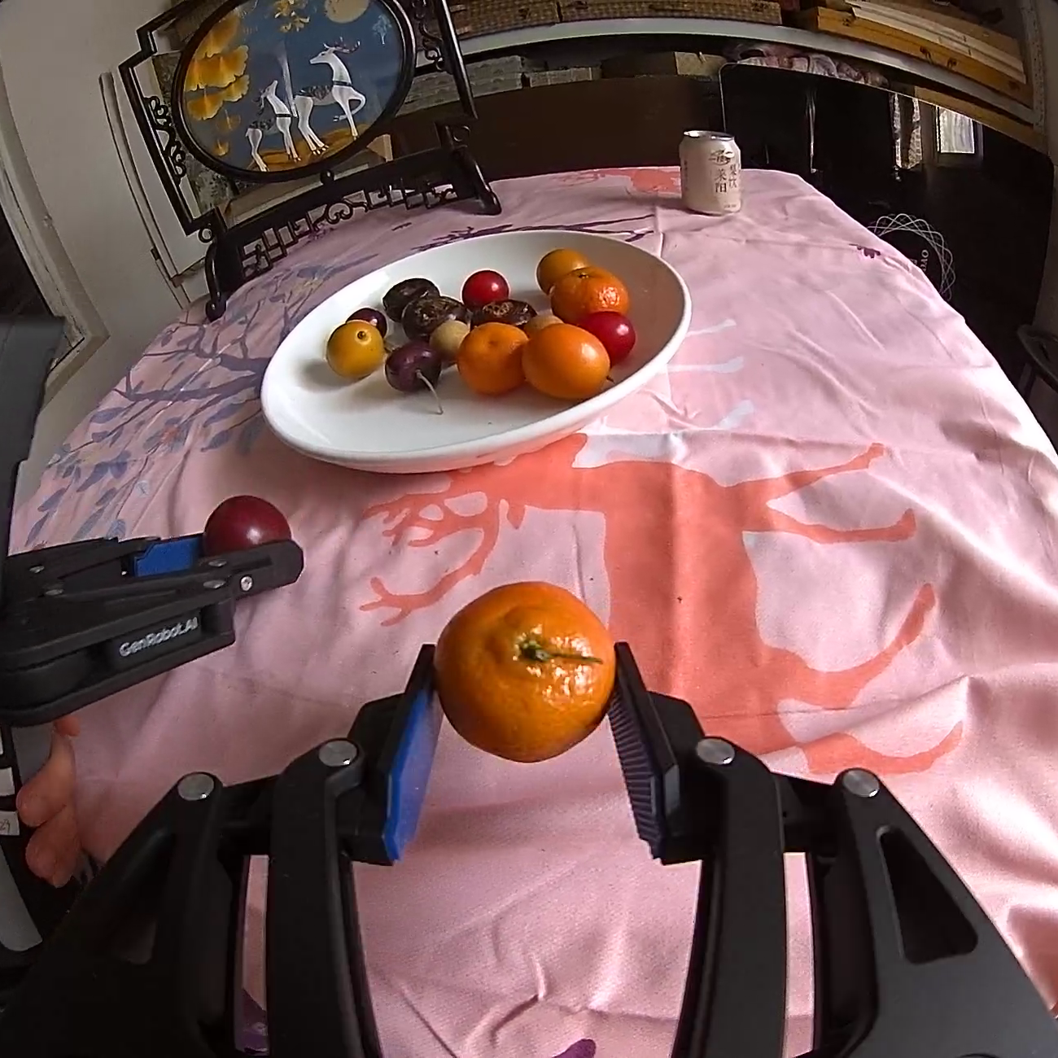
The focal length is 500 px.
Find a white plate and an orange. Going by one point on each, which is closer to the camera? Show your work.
White plate: pixel (361, 424), depth ≈ 25.8 cm
Orange: pixel (524, 659), depth ≈ 9.3 cm
Depths: 9.3 < 25.8
Closer: orange
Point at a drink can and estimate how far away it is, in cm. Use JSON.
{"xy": [709, 155], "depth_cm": 36.4}
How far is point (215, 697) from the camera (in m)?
0.174
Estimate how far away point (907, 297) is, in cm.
26.2
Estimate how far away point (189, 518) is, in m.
0.248
